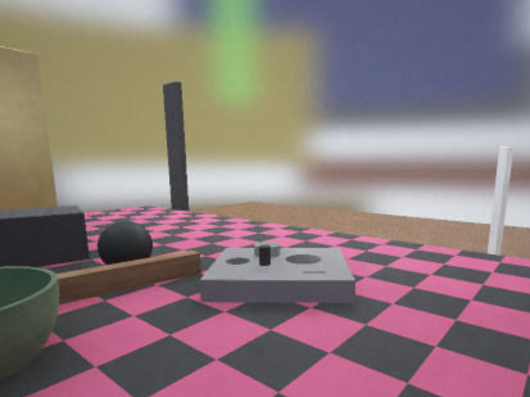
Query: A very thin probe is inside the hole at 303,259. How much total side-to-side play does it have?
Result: 38mm.
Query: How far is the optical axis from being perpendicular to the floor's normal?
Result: 6 degrees.
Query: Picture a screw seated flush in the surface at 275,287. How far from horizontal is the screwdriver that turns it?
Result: 3 degrees.
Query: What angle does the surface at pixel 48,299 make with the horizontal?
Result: 88 degrees.
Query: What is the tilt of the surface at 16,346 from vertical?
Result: 17 degrees.
